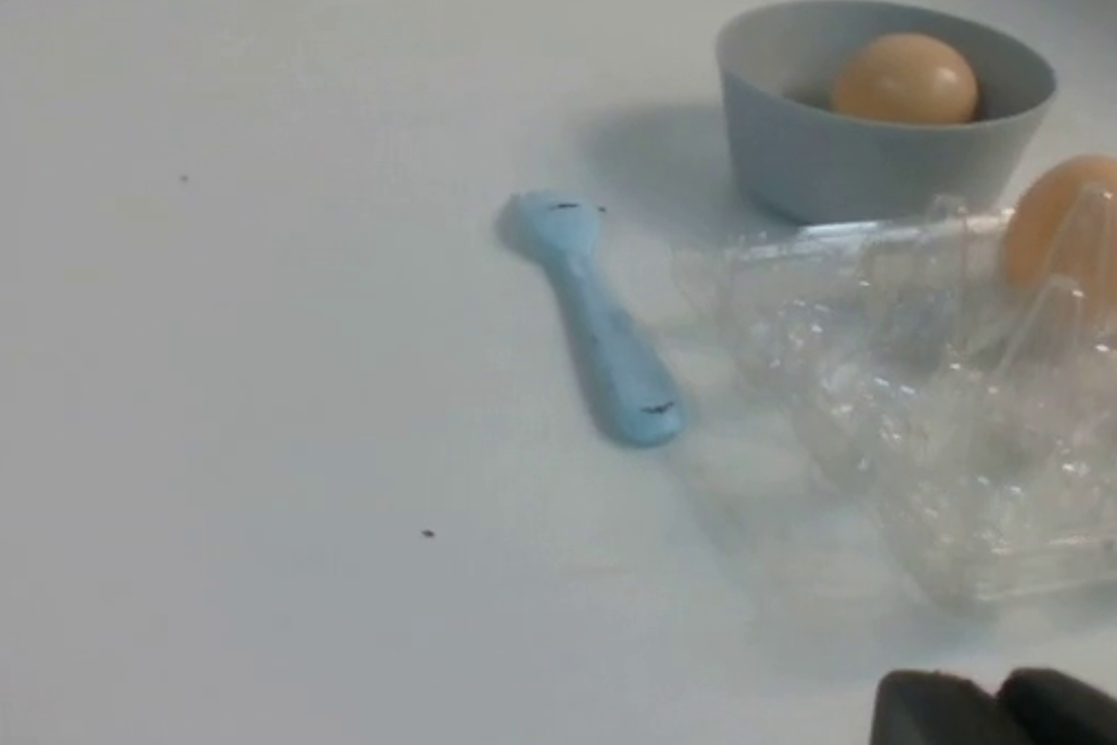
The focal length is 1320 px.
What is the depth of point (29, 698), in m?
0.314
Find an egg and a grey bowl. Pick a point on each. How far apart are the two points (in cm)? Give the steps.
Egg: at (904, 77), depth ≈ 48.3 cm
Grey bowl: at (813, 164), depth ≈ 47.3 cm
Difference in the image plane ≈ 4.9 cm
Depth difference = 48.3 − 47.3 = 1.0 cm
Straight-line distance = √(difference in the image plane² + depth difference²) = √(4.9² + 1.0²) = 5.0 cm
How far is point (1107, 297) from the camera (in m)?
0.412
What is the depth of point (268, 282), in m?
0.467
